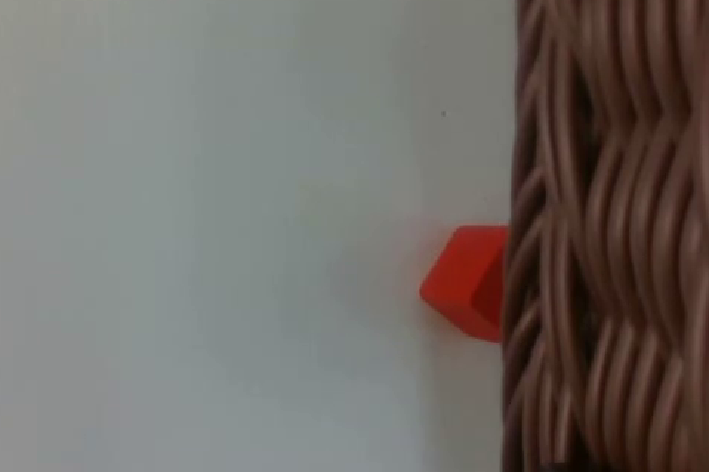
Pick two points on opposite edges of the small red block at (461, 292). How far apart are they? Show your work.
Physical size ≈ 3.6 cm
Endpoints: (459, 329), (465, 226)
Size in the image = √((465 − 459)² + (329 − 226)²) = 103 px
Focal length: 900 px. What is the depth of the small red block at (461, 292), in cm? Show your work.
Depth = focal length × physical size ÷ size in the image = 900 × 3.6 ÷ 103 = 31.5 cm
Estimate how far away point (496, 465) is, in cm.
33.2
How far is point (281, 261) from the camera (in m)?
0.298
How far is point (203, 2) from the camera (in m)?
0.285
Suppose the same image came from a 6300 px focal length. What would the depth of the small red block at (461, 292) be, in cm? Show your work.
Depth = focal length × physical size ÷ size in the image = 6300 × 3.6 ÷ 103 = 220.2 cm
